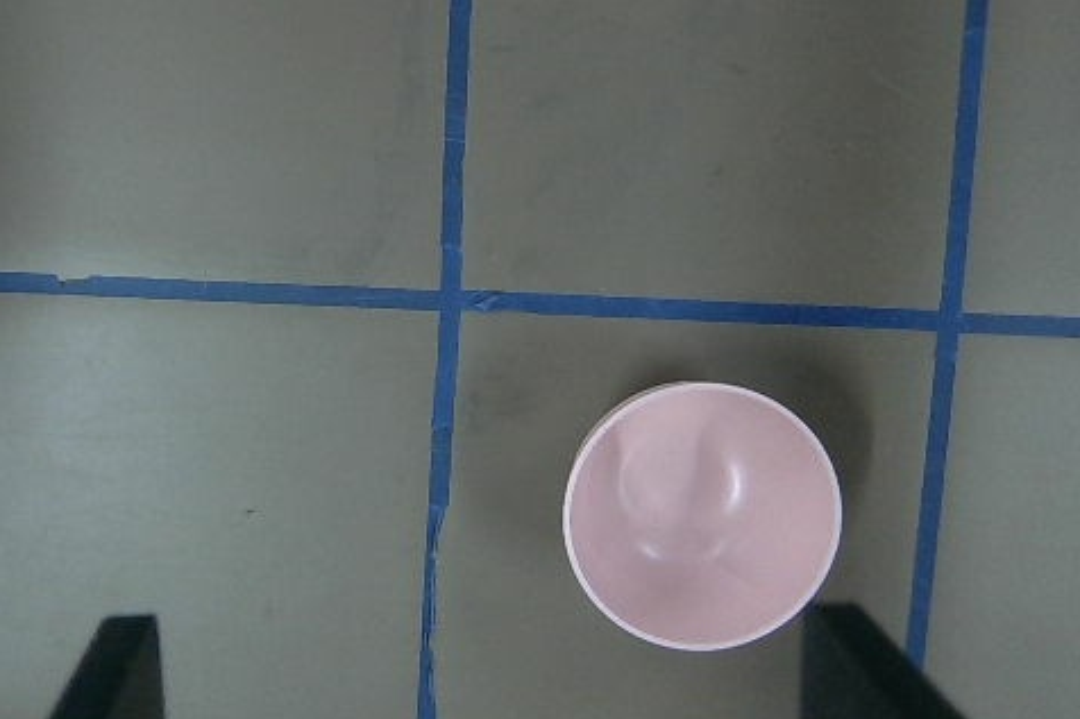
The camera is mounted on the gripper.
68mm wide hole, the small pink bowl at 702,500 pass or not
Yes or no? No
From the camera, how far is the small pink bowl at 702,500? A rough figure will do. 0.51m, roughly.
